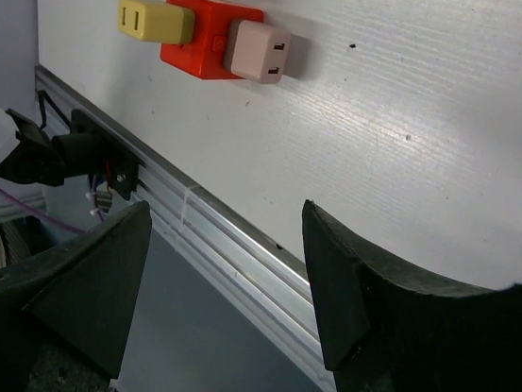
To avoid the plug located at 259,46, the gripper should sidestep left.
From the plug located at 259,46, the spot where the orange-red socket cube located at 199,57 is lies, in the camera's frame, 4.5cm left, 0.2cm down and 1.9cm forward.
